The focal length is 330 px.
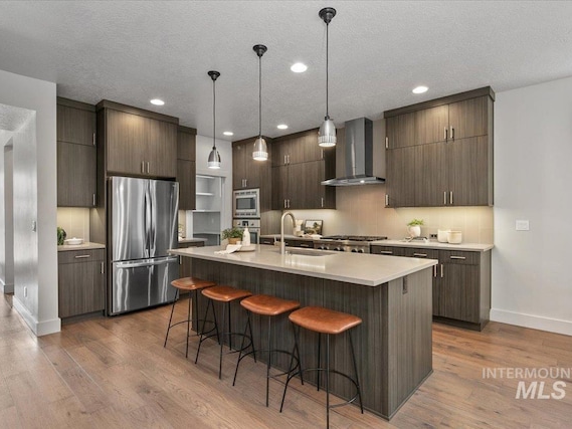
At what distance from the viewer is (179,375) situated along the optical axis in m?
2.64

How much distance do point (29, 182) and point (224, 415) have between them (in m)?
3.47

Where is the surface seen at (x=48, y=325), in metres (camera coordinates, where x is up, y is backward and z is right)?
(-1.20, -3.55, -2.58)

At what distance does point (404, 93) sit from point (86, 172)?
4.12m

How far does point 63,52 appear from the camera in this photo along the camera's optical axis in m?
2.90

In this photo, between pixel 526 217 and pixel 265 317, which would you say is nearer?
pixel 265 317

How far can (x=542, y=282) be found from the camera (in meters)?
3.65

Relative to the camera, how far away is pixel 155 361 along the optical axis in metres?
2.89

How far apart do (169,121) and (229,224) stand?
2318 millimetres

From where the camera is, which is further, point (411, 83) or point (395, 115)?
point (395, 115)

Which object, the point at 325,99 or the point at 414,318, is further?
the point at 325,99

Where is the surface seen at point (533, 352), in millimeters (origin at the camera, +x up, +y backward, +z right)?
(-1276, -3054, 2292)

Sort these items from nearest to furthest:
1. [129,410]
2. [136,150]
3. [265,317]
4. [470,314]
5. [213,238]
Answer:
1. [129,410]
2. [265,317]
3. [470,314]
4. [136,150]
5. [213,238]

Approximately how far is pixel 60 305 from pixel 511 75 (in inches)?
219

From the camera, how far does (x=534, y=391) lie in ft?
7.85

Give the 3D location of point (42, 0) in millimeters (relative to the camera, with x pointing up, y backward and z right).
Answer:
(1433, -2187, -1627)

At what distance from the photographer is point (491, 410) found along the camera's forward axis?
2.16m

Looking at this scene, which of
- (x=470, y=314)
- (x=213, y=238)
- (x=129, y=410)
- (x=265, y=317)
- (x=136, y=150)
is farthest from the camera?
(x=213, y=238)

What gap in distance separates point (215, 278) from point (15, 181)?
3281 mm

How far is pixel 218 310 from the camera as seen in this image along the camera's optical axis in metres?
3.36

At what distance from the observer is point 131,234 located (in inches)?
168

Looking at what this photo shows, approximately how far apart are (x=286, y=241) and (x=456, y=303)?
2638mm

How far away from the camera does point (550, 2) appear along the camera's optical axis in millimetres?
2237
